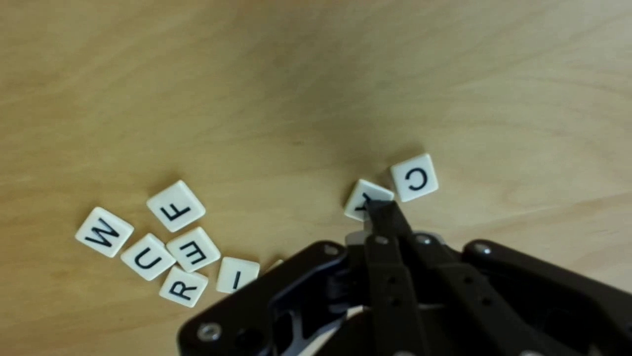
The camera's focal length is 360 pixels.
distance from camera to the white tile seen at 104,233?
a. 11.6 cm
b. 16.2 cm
b
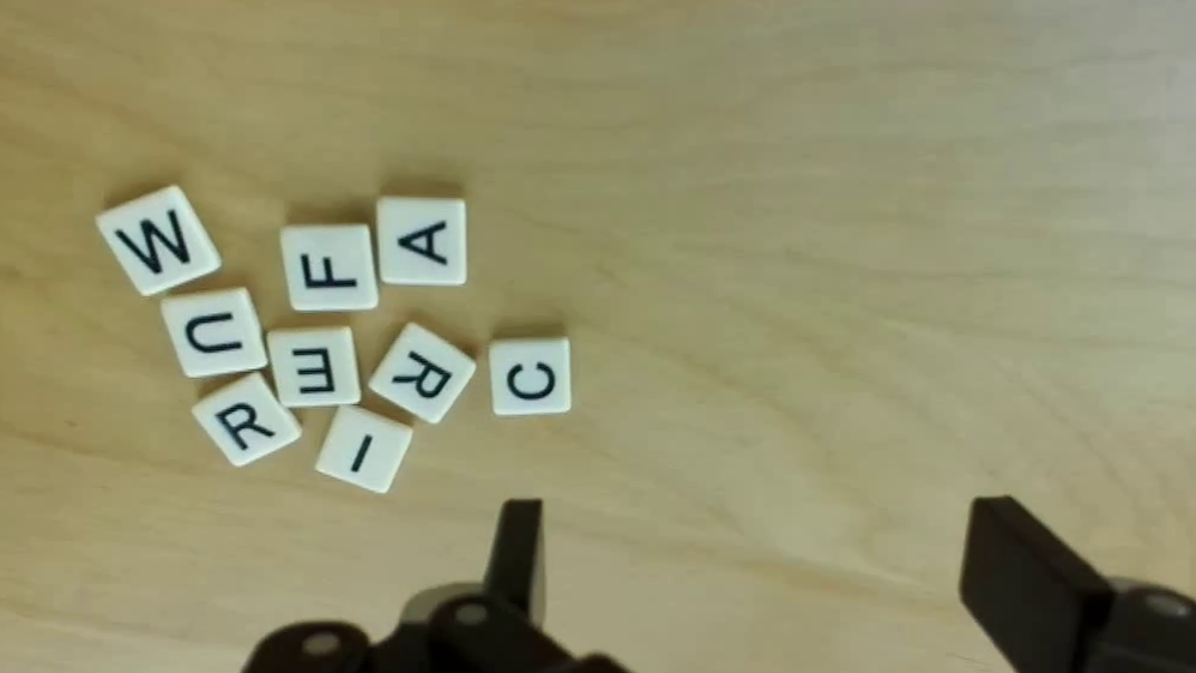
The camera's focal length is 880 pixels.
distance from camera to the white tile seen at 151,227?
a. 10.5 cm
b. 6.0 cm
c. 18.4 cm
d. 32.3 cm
c
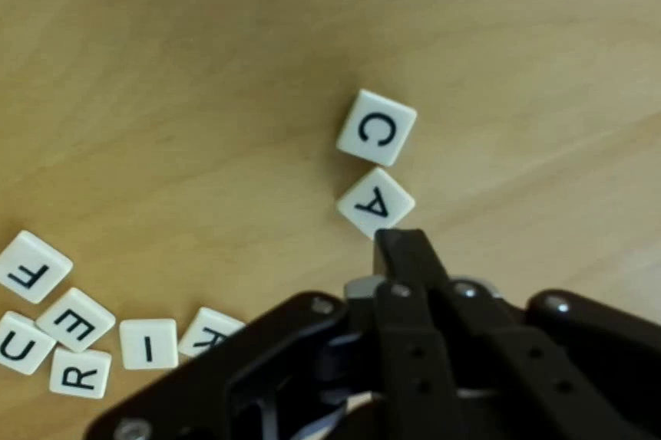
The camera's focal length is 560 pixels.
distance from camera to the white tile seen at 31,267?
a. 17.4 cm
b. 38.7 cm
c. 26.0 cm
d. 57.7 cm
a
